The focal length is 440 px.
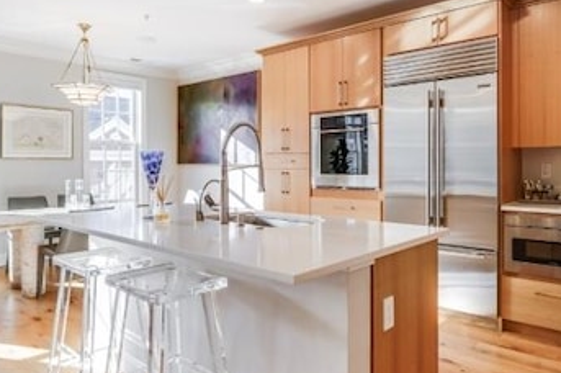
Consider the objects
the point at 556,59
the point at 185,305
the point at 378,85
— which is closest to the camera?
the point at 185,305

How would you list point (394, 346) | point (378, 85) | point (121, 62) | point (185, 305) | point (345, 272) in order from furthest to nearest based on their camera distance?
point (121, 62) > point (378, 85) > point (185, 305) > point (394, 346) > point (345, 272)

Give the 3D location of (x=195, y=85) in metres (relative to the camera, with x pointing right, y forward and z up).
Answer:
(-1.27, 6.66, 1.53)

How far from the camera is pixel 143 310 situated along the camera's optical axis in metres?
2.44

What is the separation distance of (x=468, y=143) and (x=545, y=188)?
0.78m

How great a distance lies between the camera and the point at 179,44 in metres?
5.38

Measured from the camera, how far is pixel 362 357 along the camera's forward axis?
160cm

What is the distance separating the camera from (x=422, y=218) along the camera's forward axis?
3.53 metres

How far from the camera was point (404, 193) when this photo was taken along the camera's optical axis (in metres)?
3.65

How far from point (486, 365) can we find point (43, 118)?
5.44 meters

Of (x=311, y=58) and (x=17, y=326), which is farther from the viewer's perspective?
(x=311, y=58)

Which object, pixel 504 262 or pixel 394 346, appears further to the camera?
pixel 504 262

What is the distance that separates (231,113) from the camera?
6132 millimetres

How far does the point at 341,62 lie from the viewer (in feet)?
13.4

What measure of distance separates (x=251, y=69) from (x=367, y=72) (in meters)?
2.40

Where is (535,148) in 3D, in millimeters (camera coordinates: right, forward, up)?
(1993, 3394, 304)

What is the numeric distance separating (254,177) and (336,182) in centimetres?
187

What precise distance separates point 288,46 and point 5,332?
347cm

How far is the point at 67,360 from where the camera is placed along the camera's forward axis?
221 cm

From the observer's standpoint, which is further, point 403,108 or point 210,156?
point 210,156

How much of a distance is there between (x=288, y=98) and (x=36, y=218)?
2.53m

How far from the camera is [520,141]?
3278mm

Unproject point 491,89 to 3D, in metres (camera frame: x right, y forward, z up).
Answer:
(1.53, 3.14, 0.71)
